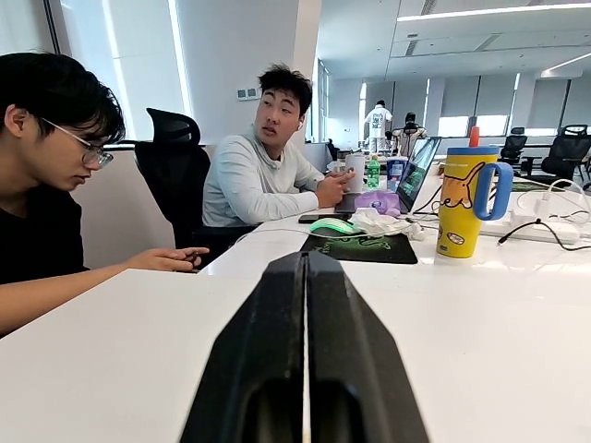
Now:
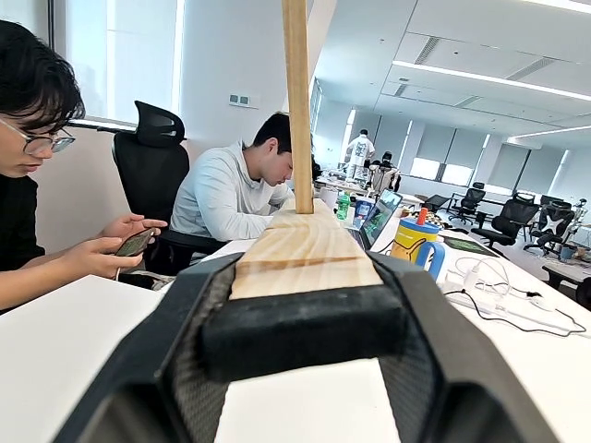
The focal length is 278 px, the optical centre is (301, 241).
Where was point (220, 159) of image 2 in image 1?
[236, 142]
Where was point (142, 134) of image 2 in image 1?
[160, 141]
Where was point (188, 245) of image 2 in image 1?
[222, 234]
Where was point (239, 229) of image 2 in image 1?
[269, 209]
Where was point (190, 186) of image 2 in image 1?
[214, 179]
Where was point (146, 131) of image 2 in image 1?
[163, 137]
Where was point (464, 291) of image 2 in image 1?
[539, 221]
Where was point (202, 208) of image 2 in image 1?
[228, 196]
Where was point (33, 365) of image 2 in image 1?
[76, 355]
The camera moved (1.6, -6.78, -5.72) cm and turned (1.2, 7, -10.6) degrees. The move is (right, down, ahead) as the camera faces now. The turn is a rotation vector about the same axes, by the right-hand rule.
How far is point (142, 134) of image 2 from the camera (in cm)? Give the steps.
Same point in image 1: (160, 141)
Lens distortion: small
Corrected for the turn = (160, 141) rotated by (-1.2, -7, 10.6) degrees = (138, 112)
Parallax in y = 112 - 134 = -22 px
Pixels from centre = 112 - 241 = -129 px
Depth = (focal length × move down - pixels from centre × move ahead) / parallax = (278 × (-6.78) - (-129) × (-5.72)) / (-22) = (-1884.84 - 737.88) / (-22) = -2622.72 / (-22) = 119.2 cm
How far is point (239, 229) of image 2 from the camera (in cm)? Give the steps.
Same point in image 1: (269, 209)
Lens distortion: small
Corrected for the turn = (269, 209) rotated by (-1.2, -7, 10.6) degrees = (240, 206)
Parallax in y = 206 - 229 = -23 px
Pixels from centre = 206 - 241 = -35 px
Depth = (focal length × move down - pixels from centre × move ahead) / parallax = (278 × (-6.78) - (-35) × (-5.72)) / (-23) = (-1884.84 - 200.2) / (-23) = -2085.04 / (-23) = 90.7 cm
